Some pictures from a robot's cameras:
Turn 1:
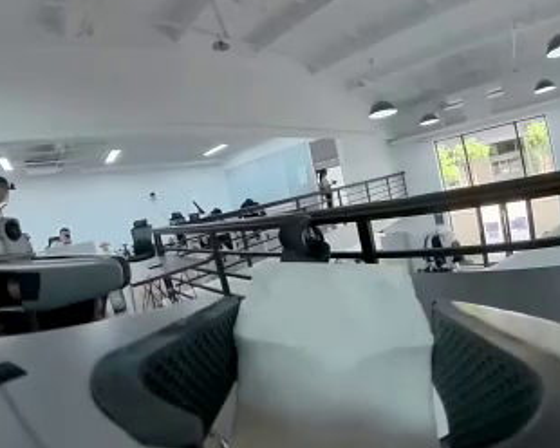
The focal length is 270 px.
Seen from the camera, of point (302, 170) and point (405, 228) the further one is point (405, 228).
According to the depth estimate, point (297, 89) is 16.7 ft from the camera.
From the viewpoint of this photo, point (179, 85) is 12.1 ft away.
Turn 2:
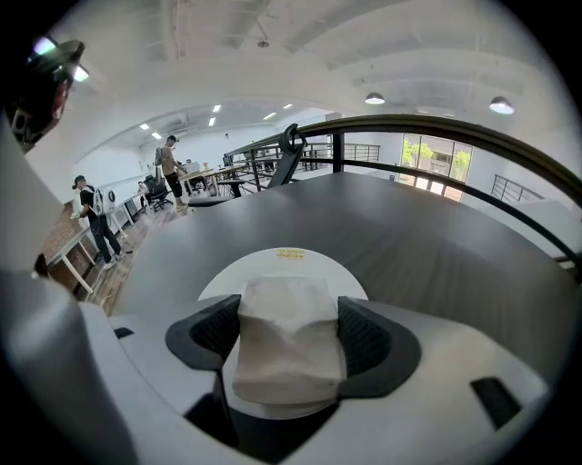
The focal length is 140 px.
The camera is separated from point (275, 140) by 3.6 ft.
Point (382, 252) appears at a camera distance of 0.5 ft.
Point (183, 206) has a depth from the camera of 10.2 ft.
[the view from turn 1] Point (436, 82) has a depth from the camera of 18.4 ft.
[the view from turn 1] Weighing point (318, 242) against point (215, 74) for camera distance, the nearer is point (318, 242).
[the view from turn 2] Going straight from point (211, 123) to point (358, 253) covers 26.5 ft.
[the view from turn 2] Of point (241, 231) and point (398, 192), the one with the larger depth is point (398, 192).
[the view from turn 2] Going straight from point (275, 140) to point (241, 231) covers 4.0 ft.
